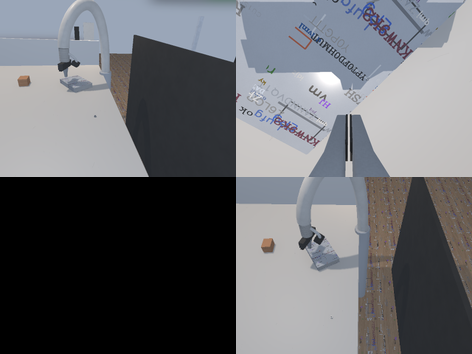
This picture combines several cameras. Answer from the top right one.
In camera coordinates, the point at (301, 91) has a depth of 113 millimeters.
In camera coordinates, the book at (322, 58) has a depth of 103 millimeters.
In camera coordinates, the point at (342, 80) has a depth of 111 millimeters.
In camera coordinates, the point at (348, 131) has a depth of 165 millimeters.
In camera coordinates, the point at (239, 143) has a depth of 164 millimeters.
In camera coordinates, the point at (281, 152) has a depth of 173 millimeters.
